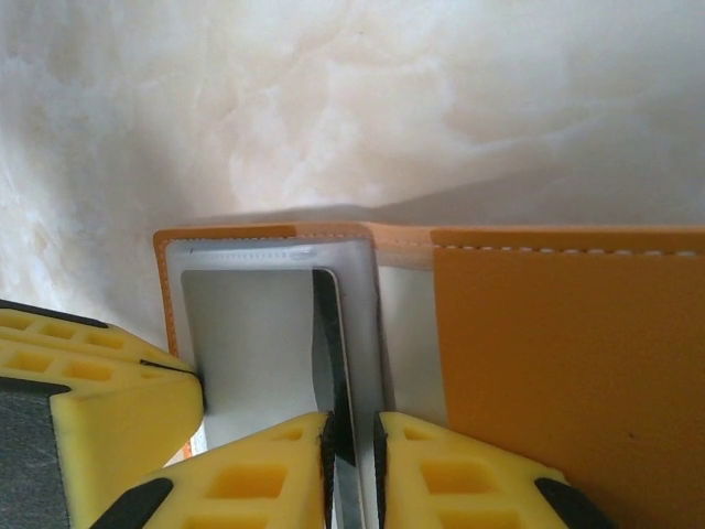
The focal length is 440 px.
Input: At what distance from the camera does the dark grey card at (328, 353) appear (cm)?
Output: It's roughly 9.6 cm from the lens.
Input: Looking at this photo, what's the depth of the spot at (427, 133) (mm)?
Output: Somewhere near 81 mm.
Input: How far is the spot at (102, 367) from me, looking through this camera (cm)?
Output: Depth: 10.6 cm.
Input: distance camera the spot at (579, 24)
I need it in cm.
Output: It's 6.4 cm away.
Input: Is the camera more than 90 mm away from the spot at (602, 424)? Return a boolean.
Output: false
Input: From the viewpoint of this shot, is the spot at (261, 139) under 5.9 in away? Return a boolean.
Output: true
